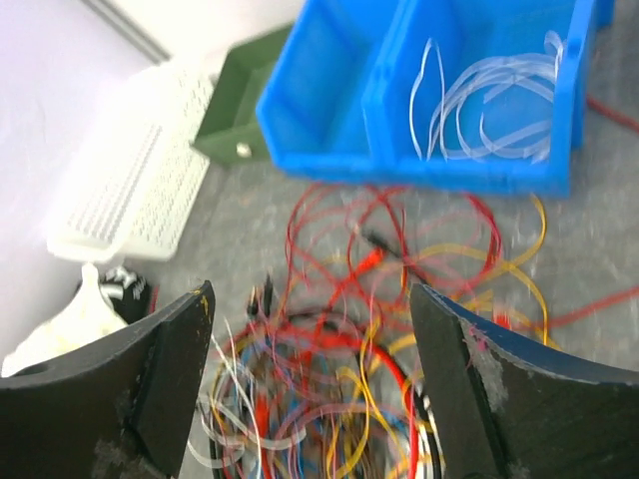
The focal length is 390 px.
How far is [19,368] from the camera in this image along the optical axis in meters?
0.519

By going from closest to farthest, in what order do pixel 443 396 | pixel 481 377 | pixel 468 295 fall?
pixel 481 377 < pixel 443 396 < pixel 468 295

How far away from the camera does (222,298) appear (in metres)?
0.510

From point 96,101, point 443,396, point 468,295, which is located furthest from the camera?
point 96,101

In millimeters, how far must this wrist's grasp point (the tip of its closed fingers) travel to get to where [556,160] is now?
231

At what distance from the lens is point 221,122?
0.630 metres

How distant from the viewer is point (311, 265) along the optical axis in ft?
1.477

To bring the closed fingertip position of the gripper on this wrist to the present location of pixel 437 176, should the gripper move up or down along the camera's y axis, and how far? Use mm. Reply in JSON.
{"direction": "up", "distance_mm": 79}

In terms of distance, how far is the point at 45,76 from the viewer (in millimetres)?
644

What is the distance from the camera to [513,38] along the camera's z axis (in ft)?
1.363

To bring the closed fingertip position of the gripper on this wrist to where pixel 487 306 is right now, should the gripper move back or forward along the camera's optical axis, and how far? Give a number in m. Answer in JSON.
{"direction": "forward", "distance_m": 0.179}

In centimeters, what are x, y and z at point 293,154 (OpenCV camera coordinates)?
(-3.0, -10.5, 47.4)

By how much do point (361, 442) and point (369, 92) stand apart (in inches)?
11.96

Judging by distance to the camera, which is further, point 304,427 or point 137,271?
point 137,271

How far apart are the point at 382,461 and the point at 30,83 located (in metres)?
0.748

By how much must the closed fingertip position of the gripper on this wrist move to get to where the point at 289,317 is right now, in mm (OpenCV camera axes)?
(-29, 64, 279)

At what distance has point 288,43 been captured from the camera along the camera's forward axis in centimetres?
45.5

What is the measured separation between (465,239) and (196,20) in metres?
0.606

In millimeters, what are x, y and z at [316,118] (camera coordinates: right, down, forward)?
(-2, -156, 497)

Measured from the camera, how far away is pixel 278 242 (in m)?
0.494

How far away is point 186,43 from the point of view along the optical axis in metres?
0.740

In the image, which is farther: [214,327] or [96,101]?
[96,101]

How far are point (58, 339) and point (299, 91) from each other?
19.67 inches

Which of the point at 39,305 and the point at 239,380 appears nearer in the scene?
the point at 239,380

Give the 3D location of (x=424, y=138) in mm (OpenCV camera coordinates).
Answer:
(111, -106, 405)

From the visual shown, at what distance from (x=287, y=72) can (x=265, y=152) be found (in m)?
0.127

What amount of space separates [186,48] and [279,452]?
0.727 meters
